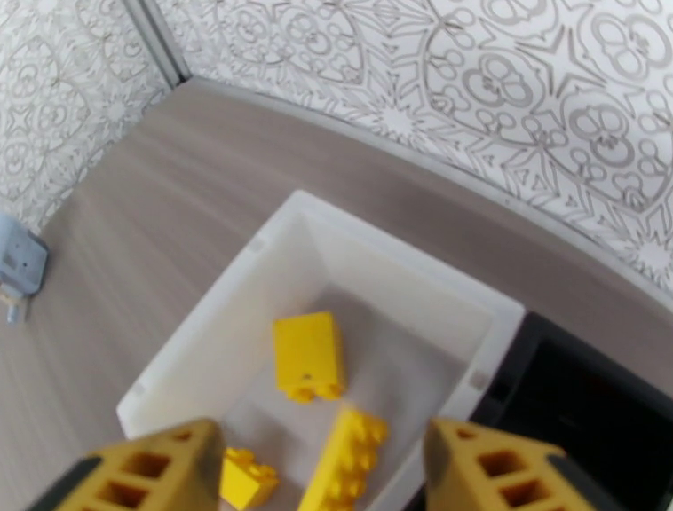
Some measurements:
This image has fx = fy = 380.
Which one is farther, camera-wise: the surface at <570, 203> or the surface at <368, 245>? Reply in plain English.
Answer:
The farther one is the surface at <570, 203>.
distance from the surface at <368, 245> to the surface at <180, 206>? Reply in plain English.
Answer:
The distance is about 20.9 cm.
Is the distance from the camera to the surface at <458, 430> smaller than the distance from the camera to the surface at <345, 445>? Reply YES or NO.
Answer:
YES
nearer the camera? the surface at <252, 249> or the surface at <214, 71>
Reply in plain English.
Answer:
The closer one is the surface at <252, 249>.
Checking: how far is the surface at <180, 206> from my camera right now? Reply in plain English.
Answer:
Its depth is about 30.3 cm.
